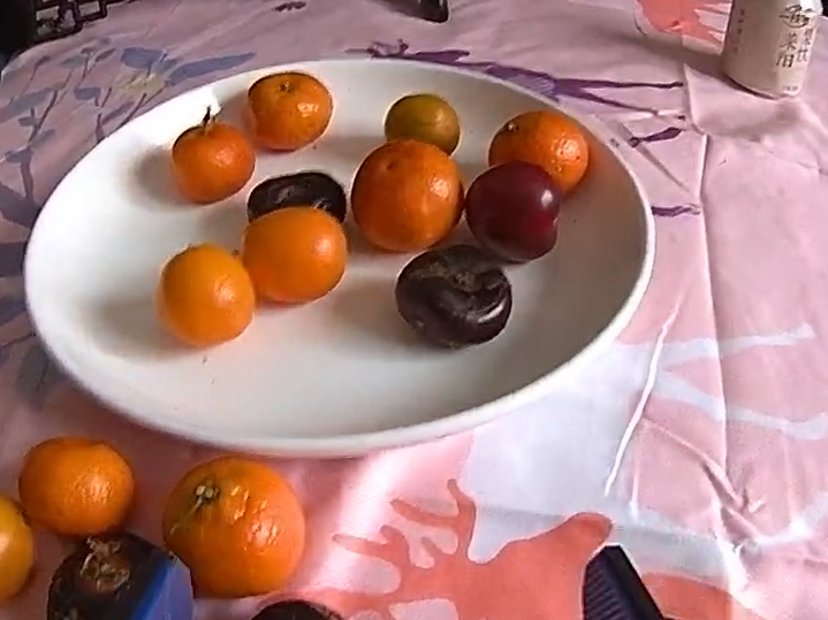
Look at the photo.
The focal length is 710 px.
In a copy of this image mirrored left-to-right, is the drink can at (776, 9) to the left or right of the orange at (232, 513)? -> left
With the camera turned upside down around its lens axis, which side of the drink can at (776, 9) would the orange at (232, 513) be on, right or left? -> right
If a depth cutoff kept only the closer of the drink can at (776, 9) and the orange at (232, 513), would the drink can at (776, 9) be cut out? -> yes
